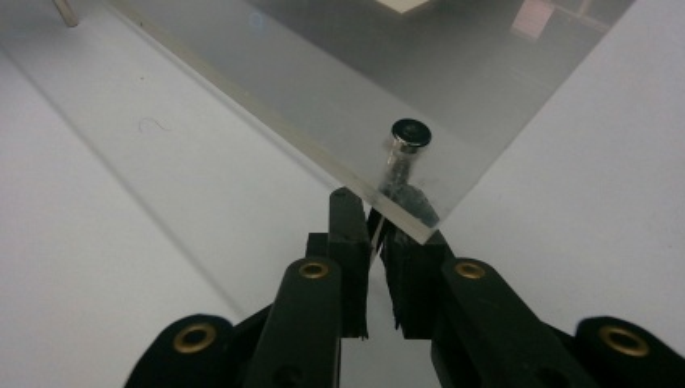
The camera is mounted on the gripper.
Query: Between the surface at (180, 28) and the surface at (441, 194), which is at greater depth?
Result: the surface at (180, 28)
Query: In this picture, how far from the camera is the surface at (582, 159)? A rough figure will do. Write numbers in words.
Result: fifteen centimetres
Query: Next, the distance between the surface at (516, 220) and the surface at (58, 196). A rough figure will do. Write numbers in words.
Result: eighteen centimetres
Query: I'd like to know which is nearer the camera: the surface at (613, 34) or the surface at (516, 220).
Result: the surface at (516, 220)
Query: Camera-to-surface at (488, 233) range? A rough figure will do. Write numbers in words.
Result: fourteen centimetres
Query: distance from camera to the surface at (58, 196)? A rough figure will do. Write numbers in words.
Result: fourteen centimetres
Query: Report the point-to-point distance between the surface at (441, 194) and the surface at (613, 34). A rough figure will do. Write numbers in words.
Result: fifteen centimetres
